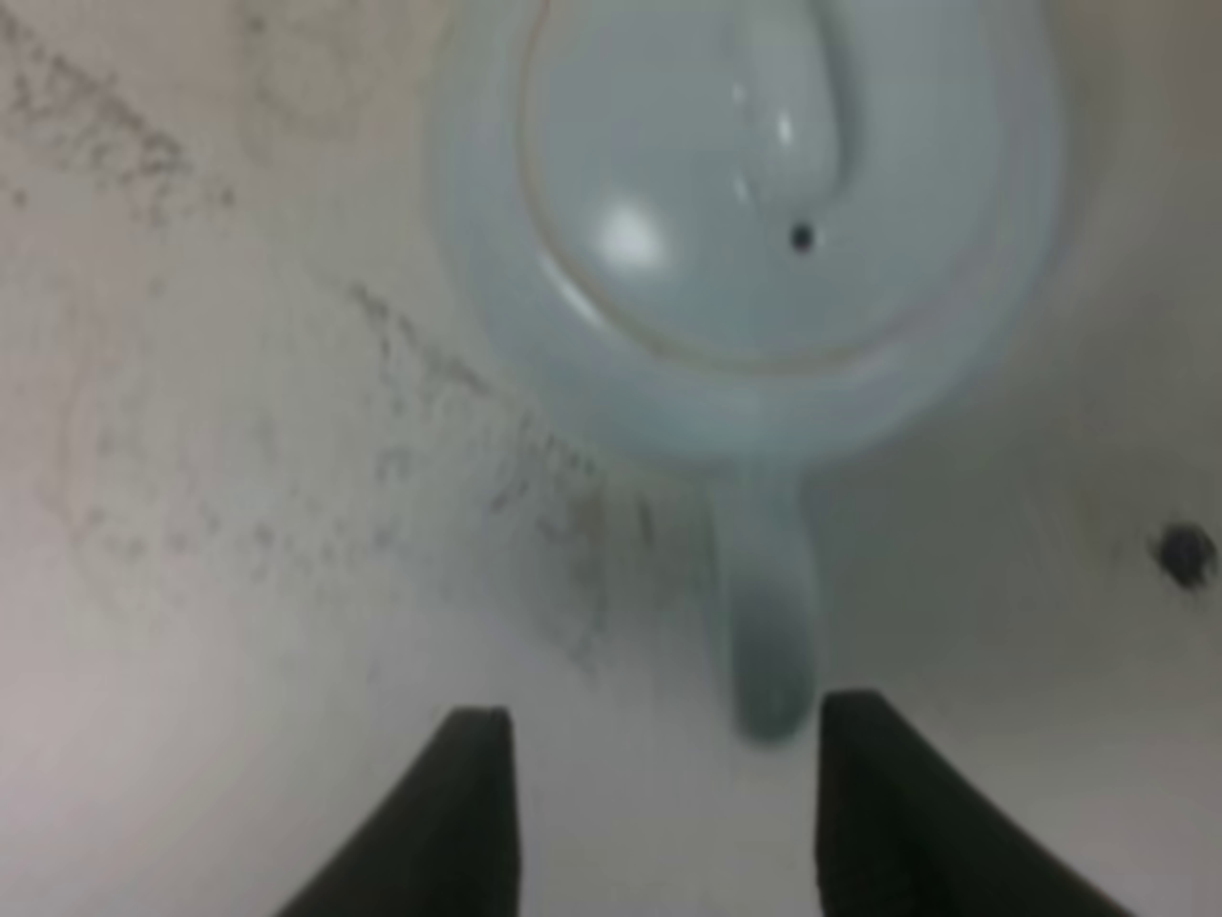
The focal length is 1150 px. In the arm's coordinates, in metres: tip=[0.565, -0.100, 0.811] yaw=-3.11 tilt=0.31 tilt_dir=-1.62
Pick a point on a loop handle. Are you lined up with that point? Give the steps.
Loop handle: pixel (764, 640)
Spot straight below the gripper: (627, 619)
Gap right in the picture: about 0.022 m
Gap up in the picture: about -0.004 m
Picture right, in the arm's axes = (cos(yaw), sin(yaw)) = (cos(-3.11), sin(-3.11)) = (-1.000, -0.032)
Picture up, in the arm's axes = (-sin(yaw), cos(yaw)) = (0.032, -1.000)
Move = gap right * picture right + gap up * picture up = 0.022 * (-1.000, -0.032) + (-0.004) * (0.032, -1.000) = (-0.022, 0.003) m
New position = tip + move = (0.565, -0.100) + (-0.022, 0.003) = (0.543, -0.097) m
Length of the move = sqrt((-0.022)^2 + 0.003^2) = 0.022 m
Lined up (within 0.02 m)? 0.022 >= 0.02, so no
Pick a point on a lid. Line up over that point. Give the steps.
Lid: pixel (753, 170)
Spot straight below the gripper: (627, 619)
Gap right in the picture: about 0.020 m
Gap up in the picture: about 0.071 m
Picture right, in the arm's axes = (cos(yaw), sin(yaw)) = (cos(-3.11), sin(-3.11)) = (-1.000, -0.032)
Picture up, in the arm's axes = (-sin(yaw), cos(yaw)) = (0.032, -1.000)
Move = gap right * picture right + gap up * picture up = 0.020 * (-1.000, -0.032) + 0.071 * (0.032, -1.000) = (-0.018, -0.072) m
New position = tip + move = (0.565, -0.100) + (-0.018, -0.072) = (0.547, -0.172) m
Length of the move = sqrt((-0.018)^2 + (-0.072)^2) = 0.074 m
Lined up before moving (within 0.02 m)? 0.074 >= 0.02, so no
